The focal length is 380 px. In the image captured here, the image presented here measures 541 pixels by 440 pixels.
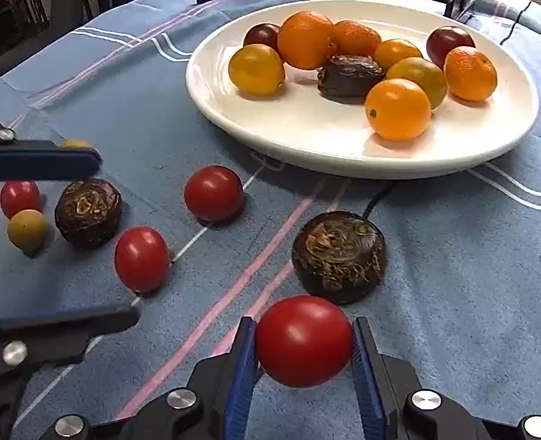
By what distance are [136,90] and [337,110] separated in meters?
0.180

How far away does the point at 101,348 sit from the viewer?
0.160 m

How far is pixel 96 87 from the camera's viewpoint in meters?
0.317

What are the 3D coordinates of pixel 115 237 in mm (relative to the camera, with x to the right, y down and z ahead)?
(-89, 9, 204)

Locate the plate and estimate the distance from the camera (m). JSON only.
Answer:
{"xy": [506, 134], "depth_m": 0.185}

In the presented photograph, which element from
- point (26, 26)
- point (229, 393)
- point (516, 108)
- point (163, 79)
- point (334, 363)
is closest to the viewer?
point (229, 393)

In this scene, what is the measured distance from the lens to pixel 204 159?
236 millimetres

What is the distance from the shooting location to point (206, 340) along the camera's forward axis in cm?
16.0

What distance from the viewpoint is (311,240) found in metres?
0.165

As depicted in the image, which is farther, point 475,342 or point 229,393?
point 475,342

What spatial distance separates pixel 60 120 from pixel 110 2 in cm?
167.1

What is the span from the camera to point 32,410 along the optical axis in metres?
0.136

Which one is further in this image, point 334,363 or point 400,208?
point 400,208

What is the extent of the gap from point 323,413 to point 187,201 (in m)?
0.124

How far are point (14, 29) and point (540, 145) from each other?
4432 millimetres

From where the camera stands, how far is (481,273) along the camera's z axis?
0.529 feet

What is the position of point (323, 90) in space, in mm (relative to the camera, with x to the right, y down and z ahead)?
(36, -90, 251)

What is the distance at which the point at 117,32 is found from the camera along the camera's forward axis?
0.416 metres
